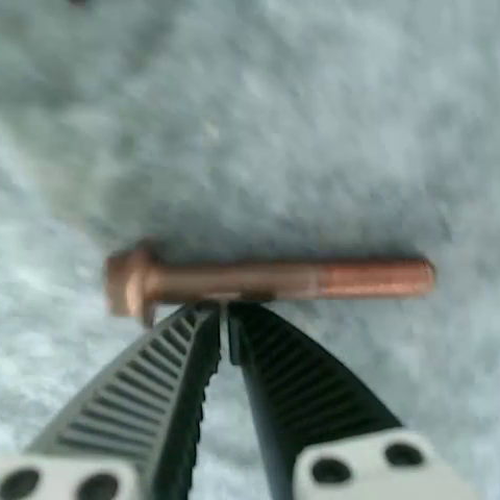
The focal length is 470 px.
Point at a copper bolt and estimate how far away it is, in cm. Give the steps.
Location: (269, 279)
Opposite edges: (106, 288), (386, 256)
Apparent size = sqrt((386 - 106)**2 + (288 - 256)**2) = 282 px
True size ~ 7.3 cm
Distance = focal length * true size / apparent size = 470 * 7.3 / 282 = 12.2 cm
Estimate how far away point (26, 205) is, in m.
0.117
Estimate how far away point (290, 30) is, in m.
0.100
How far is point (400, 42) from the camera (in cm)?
10.2
